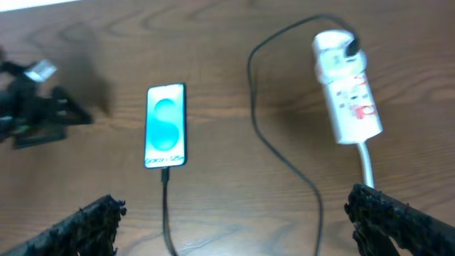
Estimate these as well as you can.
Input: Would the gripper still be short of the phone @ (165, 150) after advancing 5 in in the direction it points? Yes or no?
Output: Yes.
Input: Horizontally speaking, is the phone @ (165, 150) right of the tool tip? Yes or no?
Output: No.
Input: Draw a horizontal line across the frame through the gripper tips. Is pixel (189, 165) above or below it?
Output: Above.
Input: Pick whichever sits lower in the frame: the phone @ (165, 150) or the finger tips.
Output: The finger tips.
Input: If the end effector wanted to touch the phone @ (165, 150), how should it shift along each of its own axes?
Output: Left: 4.2 in, then down: 5.2 in, then forward: 10.8 in.
